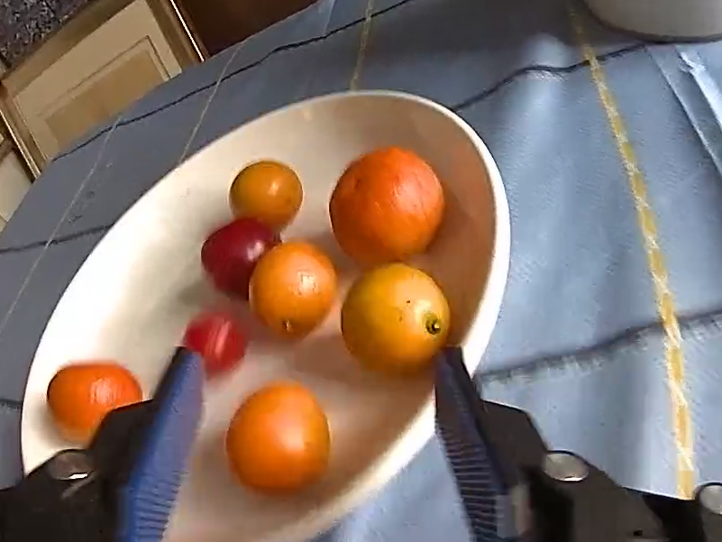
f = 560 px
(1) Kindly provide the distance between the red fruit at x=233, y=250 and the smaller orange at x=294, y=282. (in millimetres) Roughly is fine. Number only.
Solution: 43
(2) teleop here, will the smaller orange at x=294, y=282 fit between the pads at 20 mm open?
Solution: no
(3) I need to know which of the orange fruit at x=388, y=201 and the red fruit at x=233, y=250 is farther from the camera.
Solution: red fruit
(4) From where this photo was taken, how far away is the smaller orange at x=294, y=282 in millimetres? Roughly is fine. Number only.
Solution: 212
